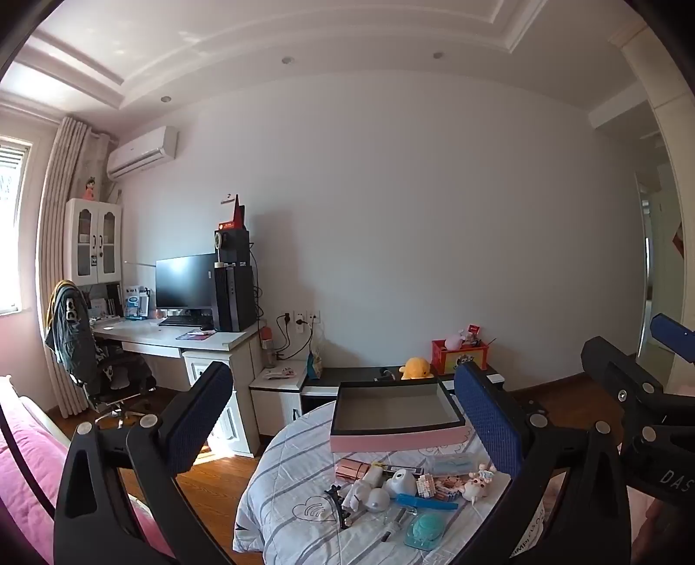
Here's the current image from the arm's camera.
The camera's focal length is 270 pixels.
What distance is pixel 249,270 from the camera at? about 158.1 cm
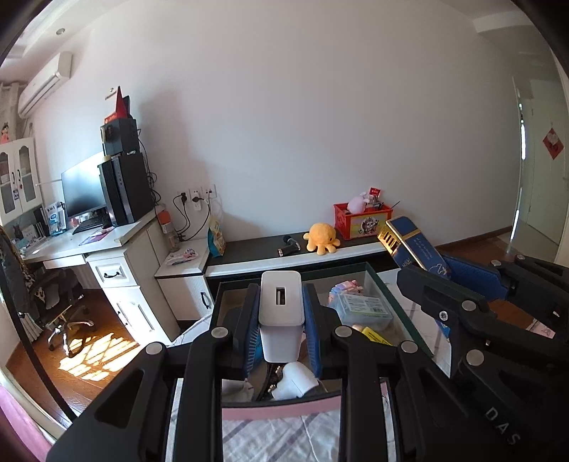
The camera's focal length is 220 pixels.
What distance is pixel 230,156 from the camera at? about 123.0 cm
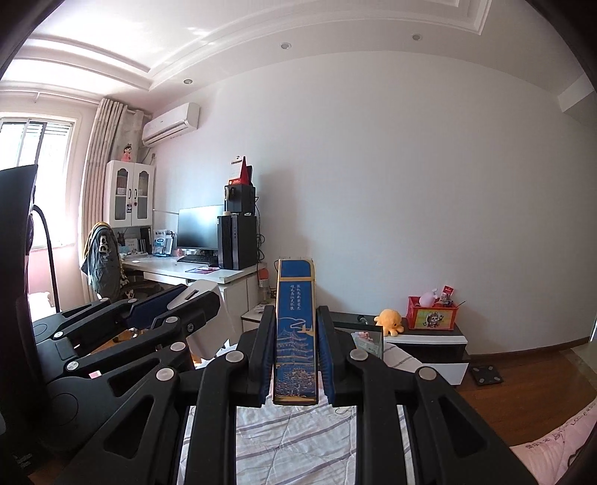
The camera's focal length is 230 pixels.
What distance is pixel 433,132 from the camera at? about 128.7 cm
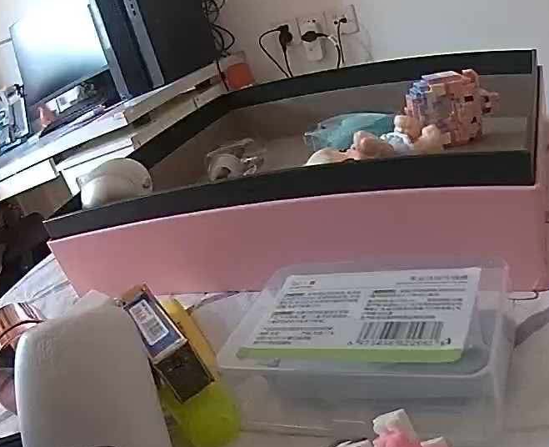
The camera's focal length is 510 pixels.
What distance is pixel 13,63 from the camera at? about 200.5 cm
